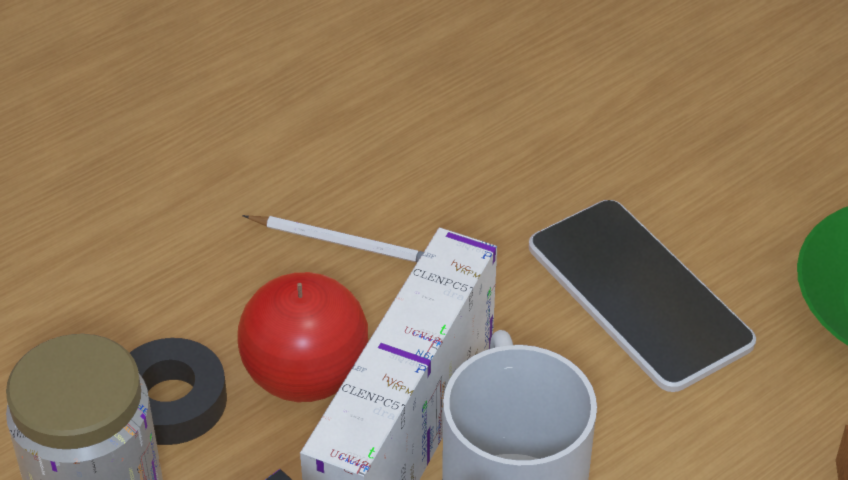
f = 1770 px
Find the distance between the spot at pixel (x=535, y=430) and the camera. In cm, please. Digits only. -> 100.6
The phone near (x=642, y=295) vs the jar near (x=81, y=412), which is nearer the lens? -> jar
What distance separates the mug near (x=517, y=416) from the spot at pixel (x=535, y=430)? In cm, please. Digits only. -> 1.5
